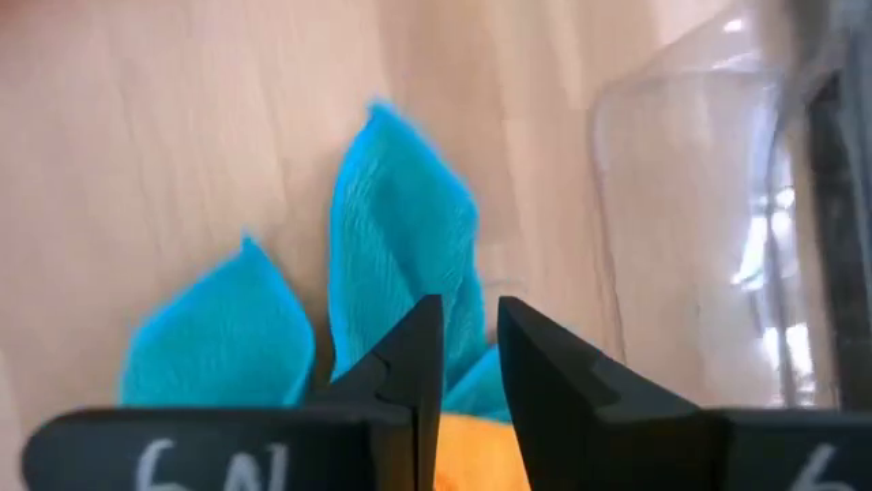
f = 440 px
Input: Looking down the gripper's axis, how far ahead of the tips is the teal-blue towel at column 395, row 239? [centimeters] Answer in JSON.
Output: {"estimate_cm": 6.0}
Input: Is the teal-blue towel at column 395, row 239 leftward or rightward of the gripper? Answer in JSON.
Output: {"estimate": "left"}
